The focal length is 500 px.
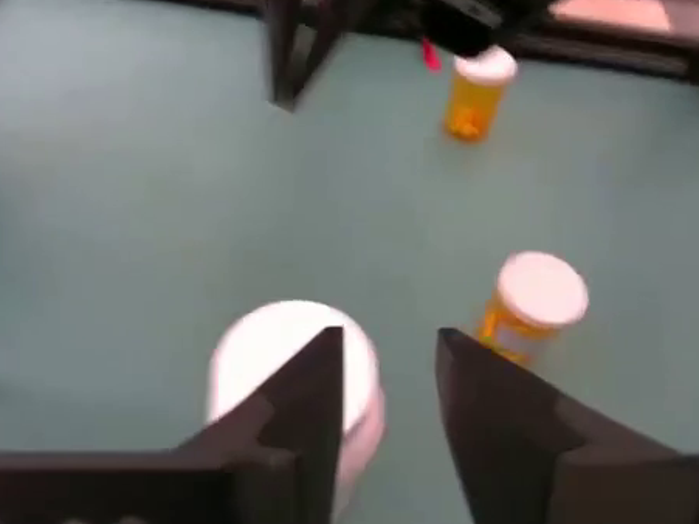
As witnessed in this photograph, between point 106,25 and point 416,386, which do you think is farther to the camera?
point 106,25

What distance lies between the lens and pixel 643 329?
32.9cm

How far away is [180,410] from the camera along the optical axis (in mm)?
277

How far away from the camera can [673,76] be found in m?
0.487

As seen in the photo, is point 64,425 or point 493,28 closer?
point 493,28

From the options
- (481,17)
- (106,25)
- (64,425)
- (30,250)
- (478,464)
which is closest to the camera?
(478,464)

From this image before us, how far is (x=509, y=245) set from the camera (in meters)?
0.361

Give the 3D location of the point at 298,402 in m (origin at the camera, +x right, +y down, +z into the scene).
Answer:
(-0.007, 0.020, 0.070)

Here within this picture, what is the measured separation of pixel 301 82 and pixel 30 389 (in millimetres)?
229

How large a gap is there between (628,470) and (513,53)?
51.9 centimetres

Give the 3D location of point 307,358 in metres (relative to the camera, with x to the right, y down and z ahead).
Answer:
(-0.007, 0.017, 0.086)

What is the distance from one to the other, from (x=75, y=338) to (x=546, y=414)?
11.76 inches

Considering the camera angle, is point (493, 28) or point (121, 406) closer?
point (493, 28)

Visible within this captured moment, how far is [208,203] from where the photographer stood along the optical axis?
362 mm

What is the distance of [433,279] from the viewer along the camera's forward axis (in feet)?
1.114

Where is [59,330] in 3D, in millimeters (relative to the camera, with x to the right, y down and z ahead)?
(-174, 41, 298)

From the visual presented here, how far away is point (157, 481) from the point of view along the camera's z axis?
35 millimetres

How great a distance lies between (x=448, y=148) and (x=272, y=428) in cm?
38.1

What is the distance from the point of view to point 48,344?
293 millimetres

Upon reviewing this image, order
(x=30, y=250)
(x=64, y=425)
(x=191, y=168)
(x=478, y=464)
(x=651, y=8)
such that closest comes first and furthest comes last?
(x=478, y=464) < (x=64, y=425) < (x=30, y=250) < (x=191, y=168) < (x=651, y=8)

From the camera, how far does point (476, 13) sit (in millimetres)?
231

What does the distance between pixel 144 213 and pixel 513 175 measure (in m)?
0.282

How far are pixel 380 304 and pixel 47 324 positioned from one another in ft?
0.671
